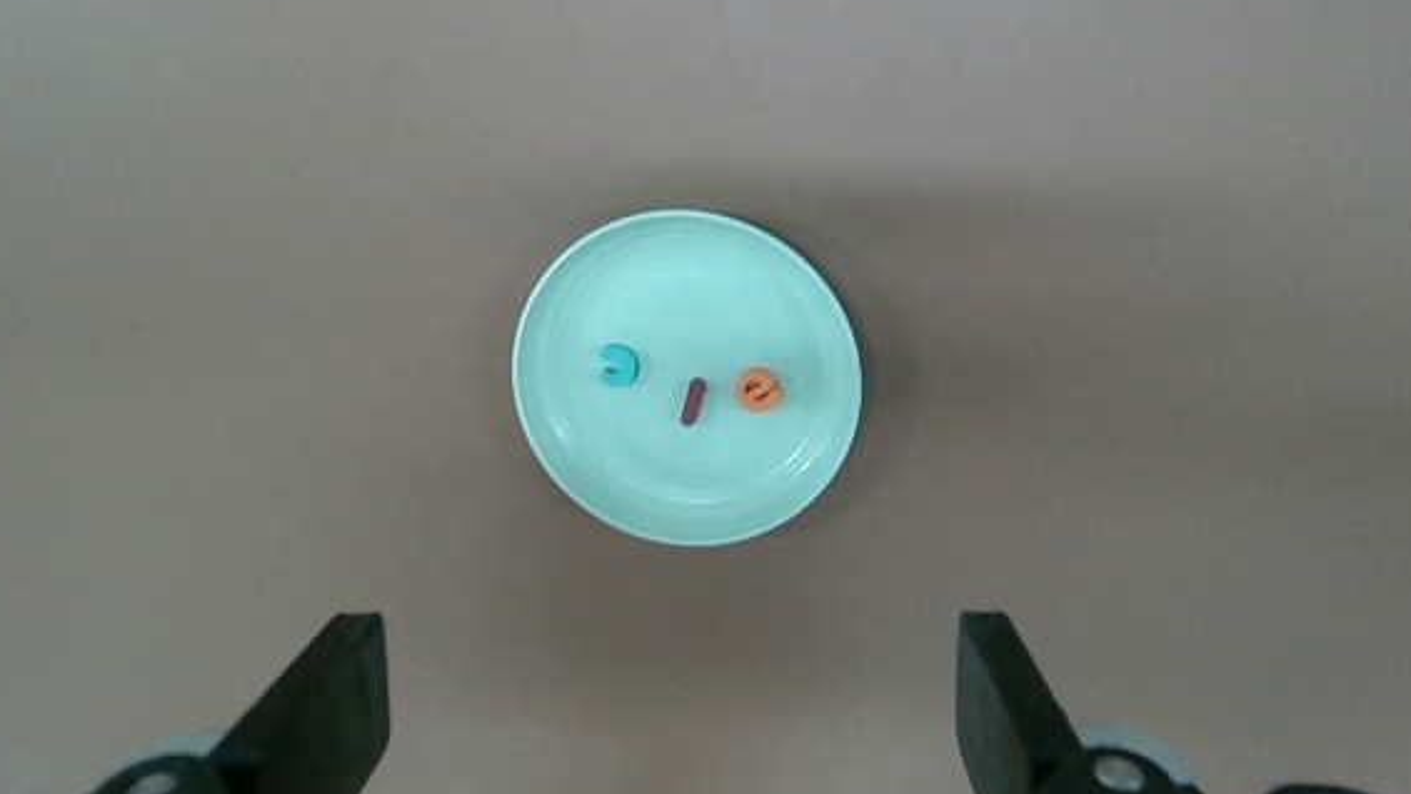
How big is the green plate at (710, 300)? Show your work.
Real size ≈ 19.7 cm
Edge pixels: (564, 254), (811, 501)
Size in the image = √((811 - 564)² + (501 - 254)²) = 349 px
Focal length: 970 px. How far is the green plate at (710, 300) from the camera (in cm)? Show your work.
Depth = focal length × real size / size in the image = 970 × 19.7 / 349 = 54.8 cm
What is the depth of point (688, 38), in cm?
52.3
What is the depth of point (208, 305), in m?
0.59
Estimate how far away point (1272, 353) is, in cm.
52.4
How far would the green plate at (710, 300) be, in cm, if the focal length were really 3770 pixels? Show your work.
Depth = focal length × real size / size in the image = 3770 × 19.7 / 349 = 212.8 cm
